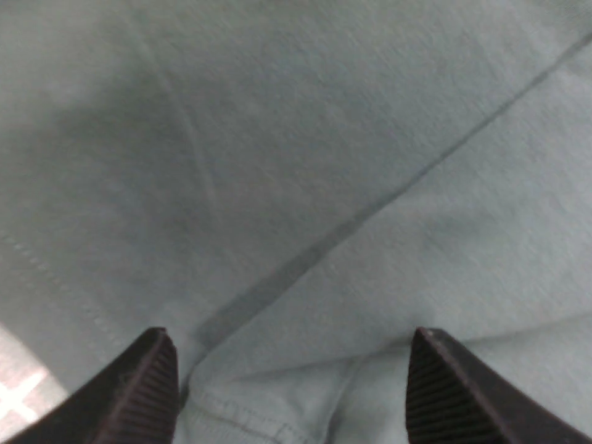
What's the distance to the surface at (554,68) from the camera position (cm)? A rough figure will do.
approx. 12 centimeters

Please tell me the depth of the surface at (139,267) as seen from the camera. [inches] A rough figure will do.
approx. 5 inches

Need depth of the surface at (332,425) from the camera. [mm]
approx. 147 millimeters

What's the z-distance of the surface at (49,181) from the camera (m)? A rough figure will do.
approx. 0.13 meters

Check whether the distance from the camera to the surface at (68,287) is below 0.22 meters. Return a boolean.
true

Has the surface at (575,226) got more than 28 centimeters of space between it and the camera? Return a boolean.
false

